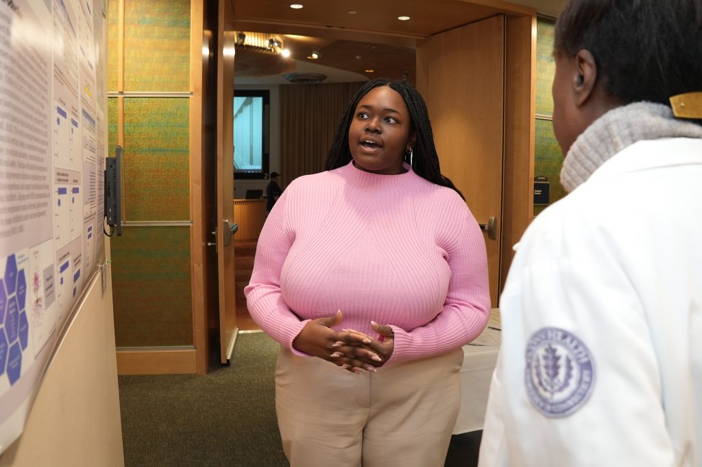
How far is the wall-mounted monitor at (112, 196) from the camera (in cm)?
184.3
